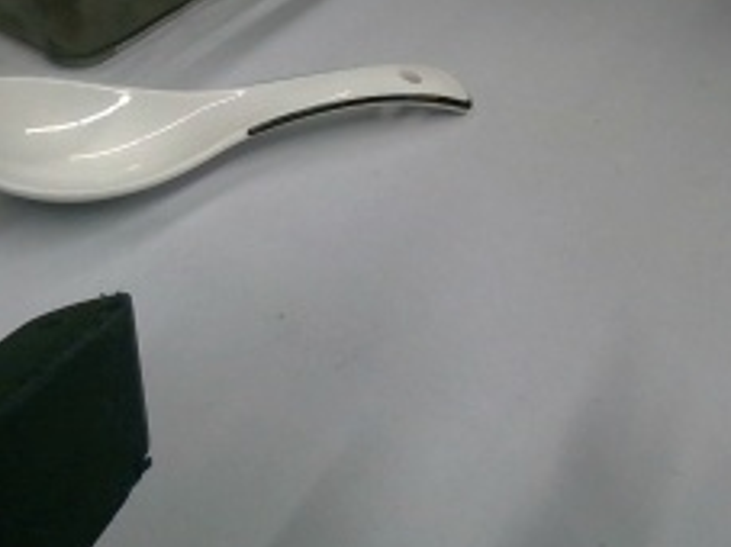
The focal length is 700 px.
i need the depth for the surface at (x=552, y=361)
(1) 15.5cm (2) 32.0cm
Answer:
1
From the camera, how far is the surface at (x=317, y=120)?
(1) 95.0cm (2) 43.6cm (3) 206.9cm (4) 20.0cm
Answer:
4
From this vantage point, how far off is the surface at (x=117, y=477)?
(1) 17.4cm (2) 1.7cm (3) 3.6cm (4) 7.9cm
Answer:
4
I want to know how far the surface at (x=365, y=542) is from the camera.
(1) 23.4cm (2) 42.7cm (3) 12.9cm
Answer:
3
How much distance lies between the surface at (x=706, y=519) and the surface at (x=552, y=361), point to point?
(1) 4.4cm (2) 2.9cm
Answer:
1
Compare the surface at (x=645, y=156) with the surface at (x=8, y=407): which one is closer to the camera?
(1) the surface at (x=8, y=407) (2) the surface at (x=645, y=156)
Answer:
1
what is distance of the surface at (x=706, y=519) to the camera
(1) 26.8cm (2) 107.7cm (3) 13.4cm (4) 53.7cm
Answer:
3
